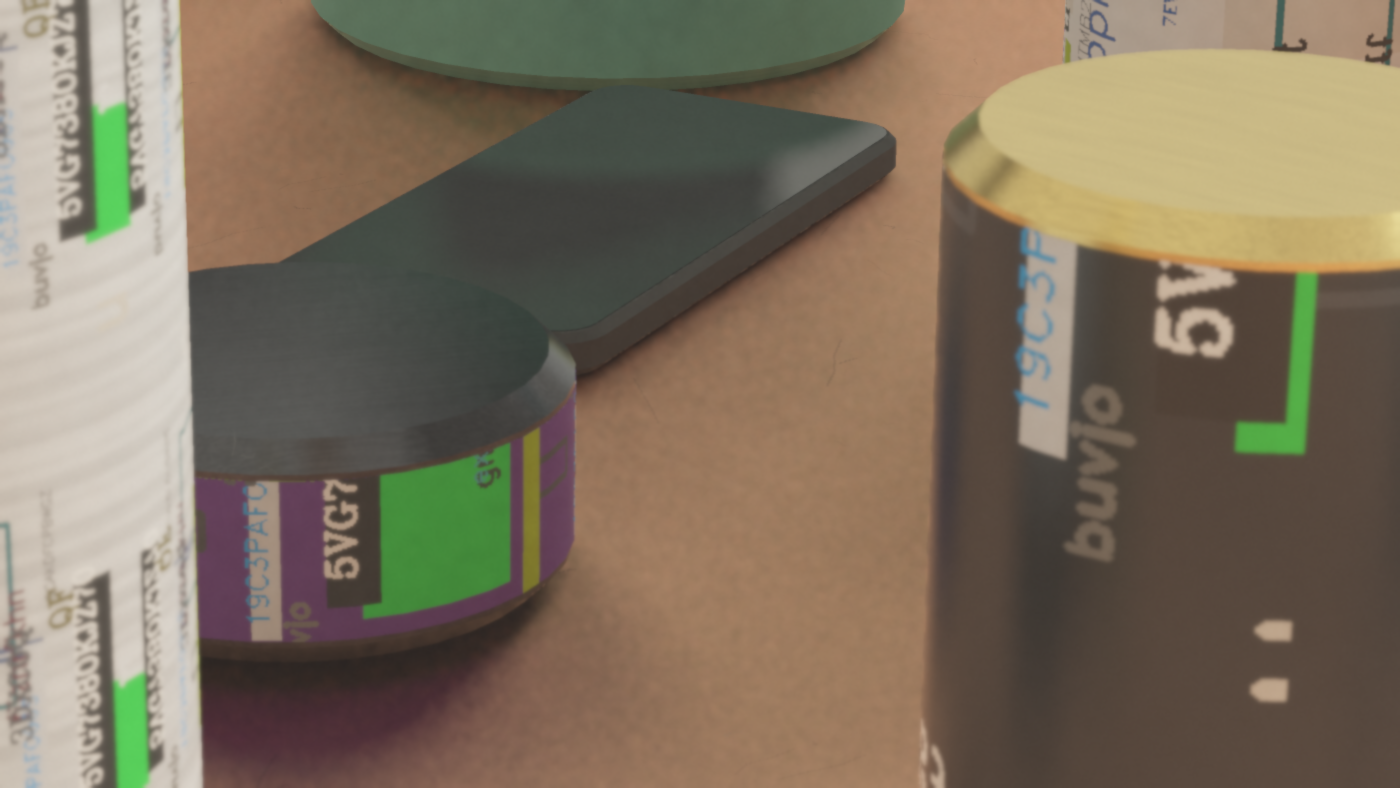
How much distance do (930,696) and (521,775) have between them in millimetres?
85

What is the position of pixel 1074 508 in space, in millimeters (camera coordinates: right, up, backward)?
(43, -13, -482)

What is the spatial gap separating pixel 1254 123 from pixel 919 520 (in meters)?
0.181

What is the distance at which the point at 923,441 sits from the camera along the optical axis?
700mm

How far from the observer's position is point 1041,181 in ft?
1.568

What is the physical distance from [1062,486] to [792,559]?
17.4cm

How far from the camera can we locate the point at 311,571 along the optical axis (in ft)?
1.985

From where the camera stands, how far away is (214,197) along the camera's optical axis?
2.671 feet

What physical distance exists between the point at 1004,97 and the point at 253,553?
0.152 meters

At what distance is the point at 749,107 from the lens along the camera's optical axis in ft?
2.779

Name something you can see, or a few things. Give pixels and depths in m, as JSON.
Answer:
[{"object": "can", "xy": [370, 458], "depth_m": 0.603}]

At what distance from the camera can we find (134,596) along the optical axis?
44.5 cm

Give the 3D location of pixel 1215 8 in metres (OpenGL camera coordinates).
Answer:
(0.088, 0.066, -0.720)

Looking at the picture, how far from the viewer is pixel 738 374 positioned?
0.728 meters

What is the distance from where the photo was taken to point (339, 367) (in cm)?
62.9

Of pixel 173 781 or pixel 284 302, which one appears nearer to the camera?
pixel 173 781

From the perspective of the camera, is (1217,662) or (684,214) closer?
(1217,662)
